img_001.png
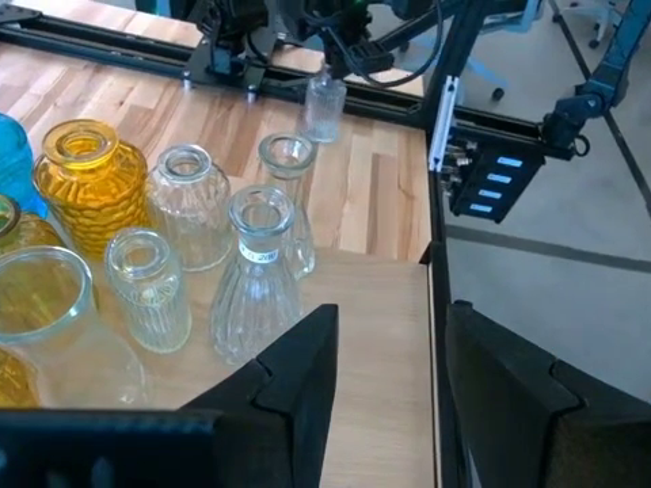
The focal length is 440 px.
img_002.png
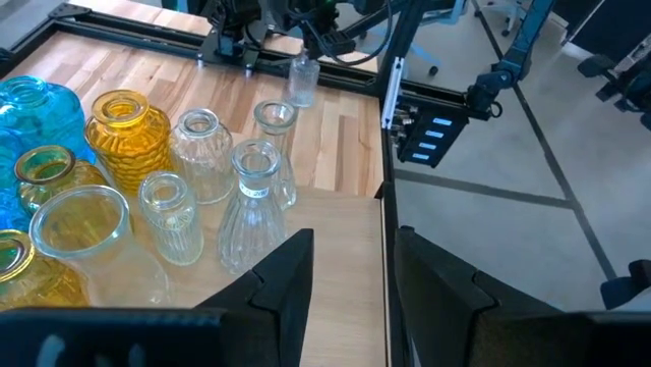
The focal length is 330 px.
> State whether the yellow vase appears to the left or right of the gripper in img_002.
left
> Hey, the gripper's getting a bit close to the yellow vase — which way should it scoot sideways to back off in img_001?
right
